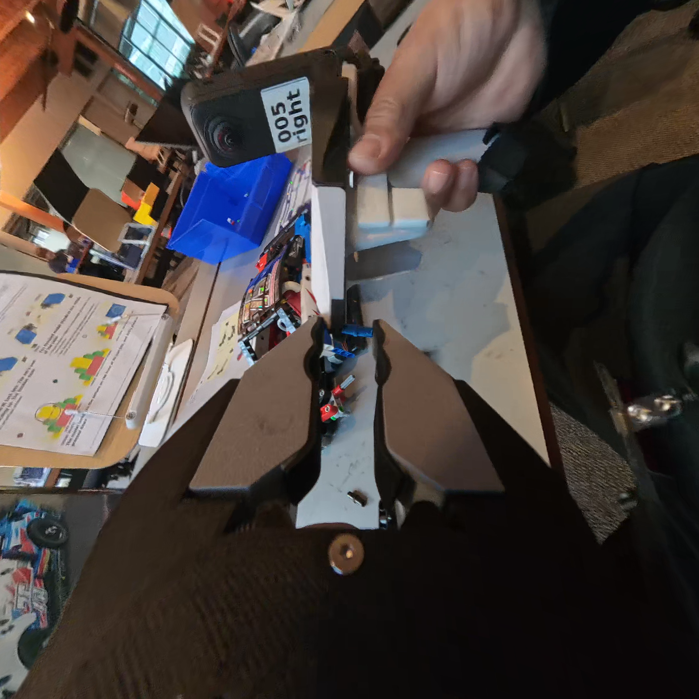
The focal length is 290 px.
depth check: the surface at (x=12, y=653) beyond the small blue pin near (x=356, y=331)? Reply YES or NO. YES
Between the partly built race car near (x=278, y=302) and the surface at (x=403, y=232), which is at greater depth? the partly built race car near (x=278, y=302)
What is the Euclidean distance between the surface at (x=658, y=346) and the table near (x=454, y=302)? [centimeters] about 11.0 centimeters
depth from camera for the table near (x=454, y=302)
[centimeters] about 21.8 centimeters
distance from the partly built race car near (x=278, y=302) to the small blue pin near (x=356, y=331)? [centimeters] about 13.9 centimeters
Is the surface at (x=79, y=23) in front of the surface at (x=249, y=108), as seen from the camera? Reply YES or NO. NO
